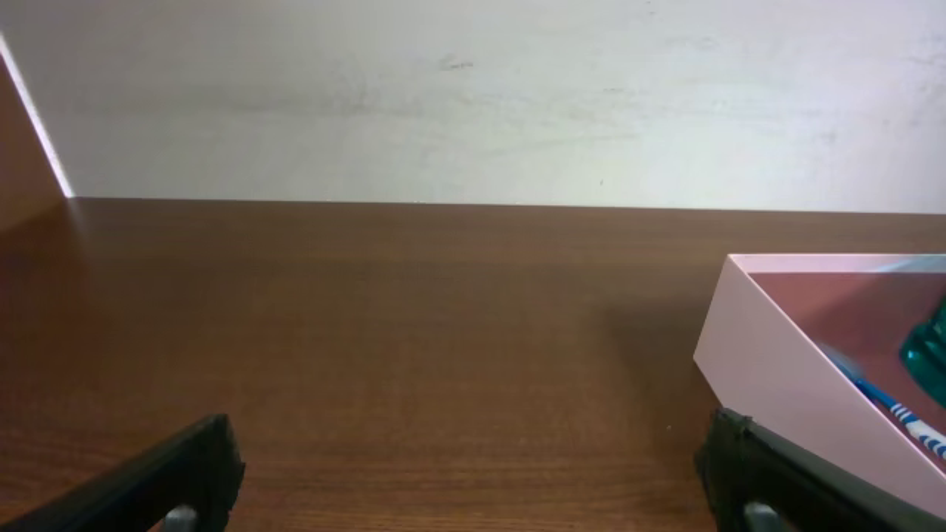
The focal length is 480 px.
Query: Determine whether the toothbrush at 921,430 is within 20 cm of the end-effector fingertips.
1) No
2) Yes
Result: 1) No
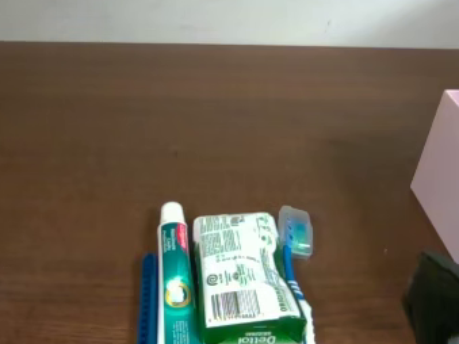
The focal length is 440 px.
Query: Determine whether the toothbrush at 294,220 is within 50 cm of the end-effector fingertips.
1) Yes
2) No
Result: 1) Yes
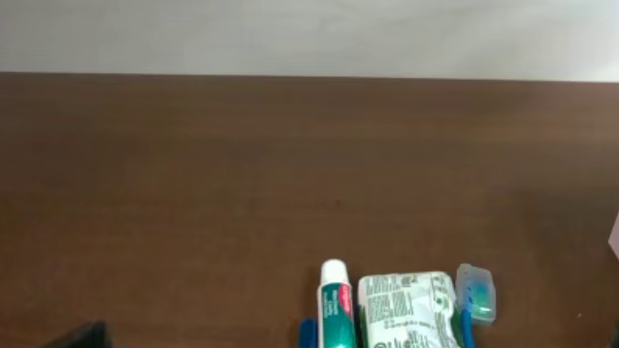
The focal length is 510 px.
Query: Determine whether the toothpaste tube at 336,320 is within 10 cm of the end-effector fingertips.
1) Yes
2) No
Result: 2) No
